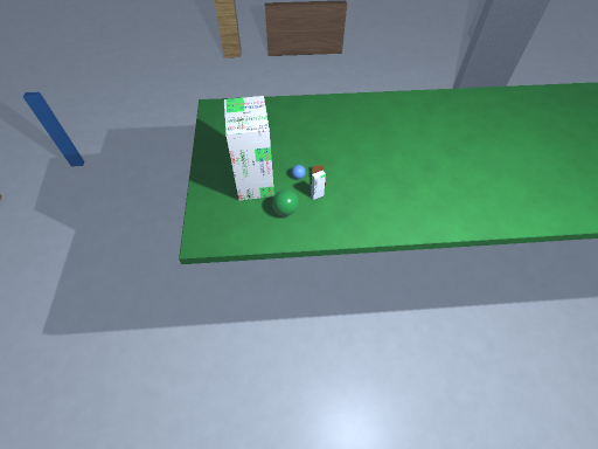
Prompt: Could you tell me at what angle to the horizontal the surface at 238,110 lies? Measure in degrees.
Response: 0

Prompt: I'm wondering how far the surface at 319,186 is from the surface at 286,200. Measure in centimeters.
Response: 10.3

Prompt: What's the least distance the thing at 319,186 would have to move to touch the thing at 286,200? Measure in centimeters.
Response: 4.8

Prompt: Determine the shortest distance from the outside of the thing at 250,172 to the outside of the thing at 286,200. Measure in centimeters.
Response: 2.3

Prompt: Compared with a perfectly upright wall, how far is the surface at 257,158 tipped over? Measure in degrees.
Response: 0

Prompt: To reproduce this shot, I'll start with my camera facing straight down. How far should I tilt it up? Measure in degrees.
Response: 35

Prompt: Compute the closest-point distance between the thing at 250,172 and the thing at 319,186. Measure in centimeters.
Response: 9.8

